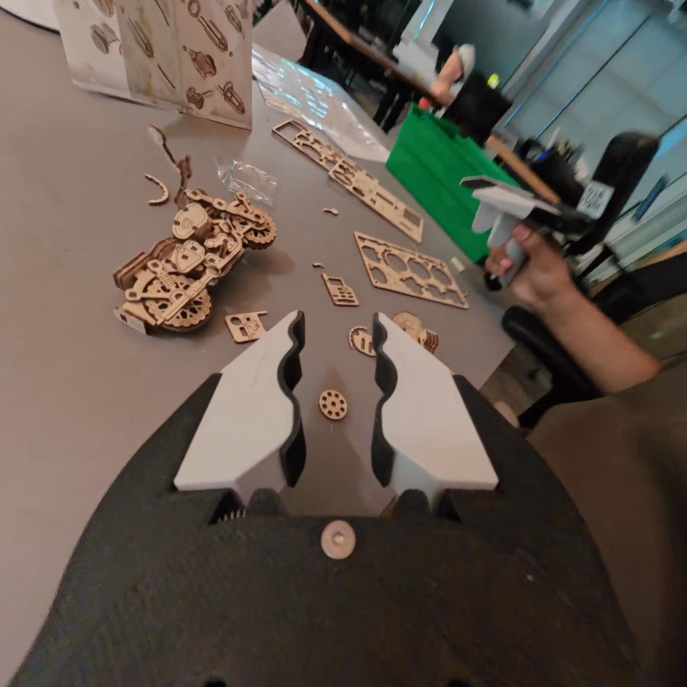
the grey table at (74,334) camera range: 14.7cm.
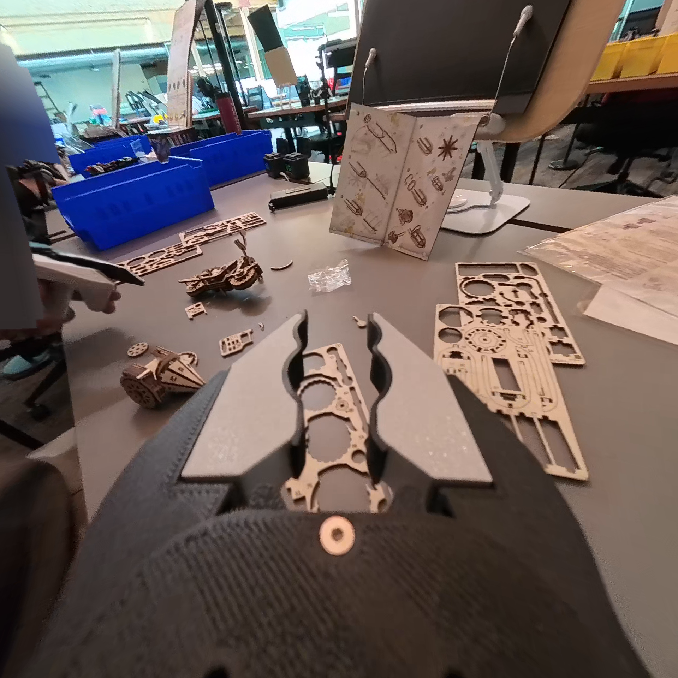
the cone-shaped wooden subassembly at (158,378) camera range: 25.0cm.
